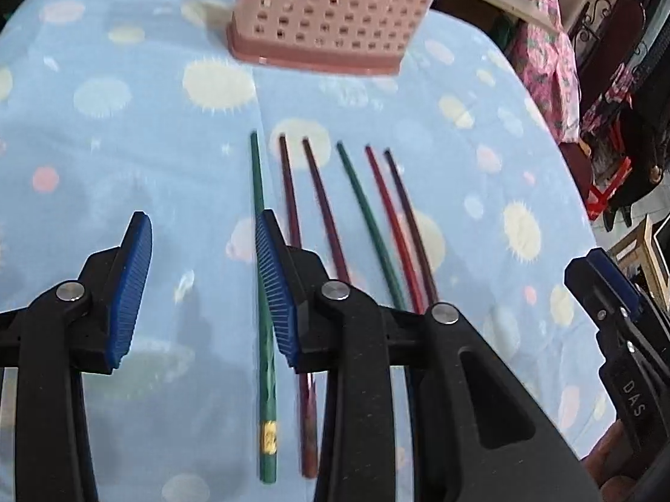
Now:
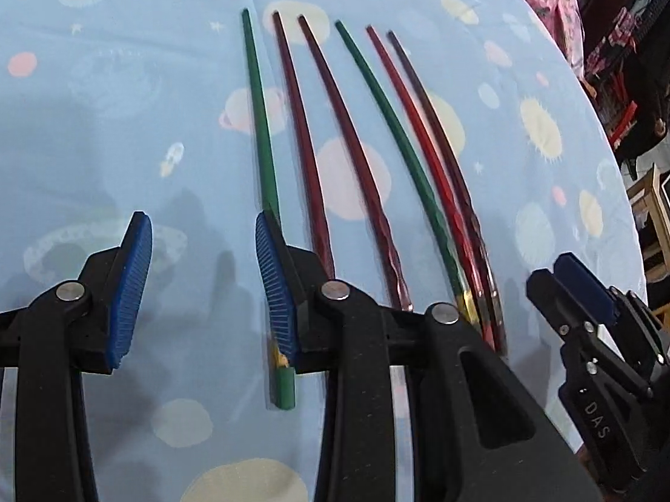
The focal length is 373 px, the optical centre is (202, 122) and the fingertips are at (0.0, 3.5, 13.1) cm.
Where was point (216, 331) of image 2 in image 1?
[215, 425]
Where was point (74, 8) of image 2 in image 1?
[92, 118]
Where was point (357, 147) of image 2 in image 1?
[344, 273]
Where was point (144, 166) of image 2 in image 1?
[160, 290]
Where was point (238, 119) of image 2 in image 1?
[242, 248]
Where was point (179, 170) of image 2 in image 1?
[189, 296]
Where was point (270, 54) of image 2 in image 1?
[274, 180]
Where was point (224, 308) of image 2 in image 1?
[222, 408]
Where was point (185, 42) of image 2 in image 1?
[197, 166]
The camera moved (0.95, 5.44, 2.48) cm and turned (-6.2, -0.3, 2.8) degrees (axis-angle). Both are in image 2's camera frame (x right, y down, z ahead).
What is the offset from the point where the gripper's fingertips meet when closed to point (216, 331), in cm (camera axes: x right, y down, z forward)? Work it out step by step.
Same point in image 1: (215, 425)
Lens distortion: too large to triangulate
Estimated depth ≈ 14.1 cm
Right of the camera ≈ 0.6 cm
Down from the camera ≈ 8.9 cm
Offset = (right, down, depth) - fingertips = (0.6, 8.9, 14.1) - (0.0, 3.5, 13.1) = (0.6, 5.4, 1.0) cm
Between the fingers? no
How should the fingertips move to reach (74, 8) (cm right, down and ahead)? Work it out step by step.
Same point in image 1: (92, 118)
Lens distortion: too large to triangulate
Estimated depth ≈ 24.7 cm
Right of the camera ≈ -9.2 cm
Down from the camera ≈ -8.2 cm
Offset = (right, down, depth) - fingertips = (-9.2, -8.2, 24.7) - (0.0, 3.5, 13.1) = (-9.2, -11.7, 11.6) cm
Between the fingers? no
